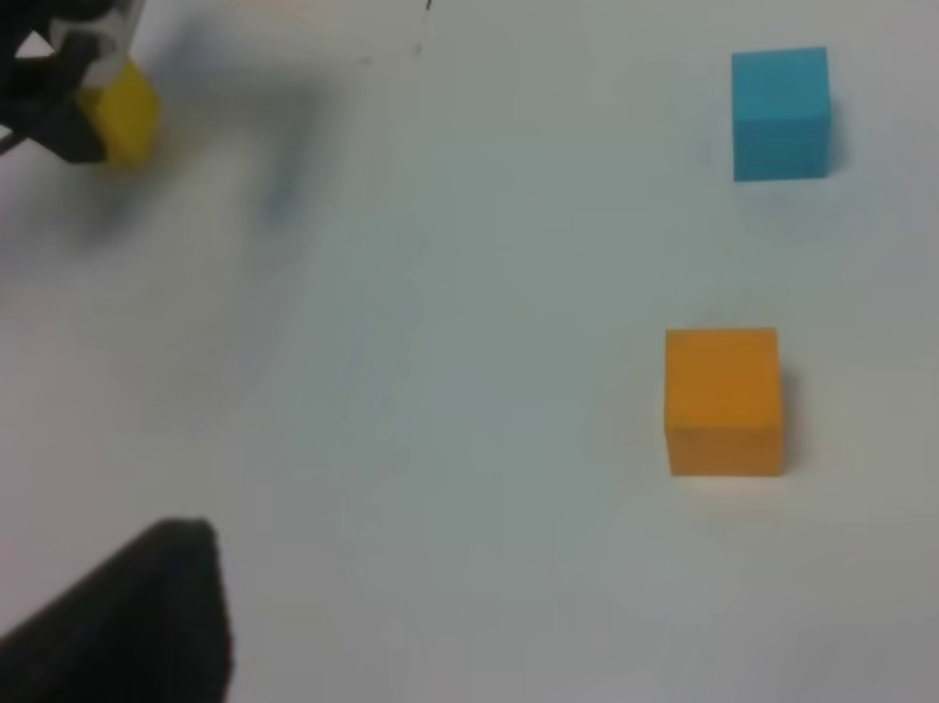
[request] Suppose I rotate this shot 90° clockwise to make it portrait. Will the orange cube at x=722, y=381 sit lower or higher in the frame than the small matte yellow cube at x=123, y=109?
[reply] lower
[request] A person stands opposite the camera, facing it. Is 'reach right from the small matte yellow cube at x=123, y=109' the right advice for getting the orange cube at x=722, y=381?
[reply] no
